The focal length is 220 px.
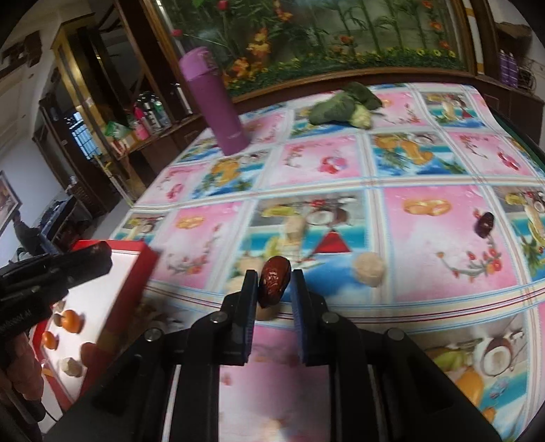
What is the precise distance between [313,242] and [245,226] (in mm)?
83

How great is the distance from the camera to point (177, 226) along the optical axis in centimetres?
29.3

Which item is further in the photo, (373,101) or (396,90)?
(396,90)

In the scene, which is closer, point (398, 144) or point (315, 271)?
point (315, 271)

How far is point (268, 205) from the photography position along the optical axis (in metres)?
0.252

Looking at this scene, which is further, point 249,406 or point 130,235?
point 130,235

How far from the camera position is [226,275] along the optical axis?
199 mm

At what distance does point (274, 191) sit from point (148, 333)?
0.739ft

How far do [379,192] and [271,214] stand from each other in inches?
4.71

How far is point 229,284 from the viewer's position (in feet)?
0.624

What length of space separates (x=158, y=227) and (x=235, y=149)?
210 millimetres

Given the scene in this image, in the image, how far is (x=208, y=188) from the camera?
0.339 metres

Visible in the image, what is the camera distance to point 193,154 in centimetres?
49.6

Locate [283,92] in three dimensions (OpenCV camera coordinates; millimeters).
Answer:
(62, -730, 1071)

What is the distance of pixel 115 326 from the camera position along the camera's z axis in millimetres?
171

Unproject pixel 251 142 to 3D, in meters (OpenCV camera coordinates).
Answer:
(-0.044, -0.163, 0.430)

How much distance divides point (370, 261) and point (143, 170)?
224.2 centimetres

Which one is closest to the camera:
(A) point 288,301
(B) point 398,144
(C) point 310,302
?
(C) point 310,302

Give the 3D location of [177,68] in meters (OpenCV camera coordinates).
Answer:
(-0.627, -1.012, 1.069)

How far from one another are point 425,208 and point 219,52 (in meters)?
1.431

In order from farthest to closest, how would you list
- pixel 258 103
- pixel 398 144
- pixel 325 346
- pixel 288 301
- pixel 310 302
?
pixel 258 103, pixel 398 144, pixel 288 301, pixel 310 302, pixel 325 346

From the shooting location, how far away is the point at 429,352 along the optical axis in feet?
0.300

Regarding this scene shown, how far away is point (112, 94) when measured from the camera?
1.419 meters
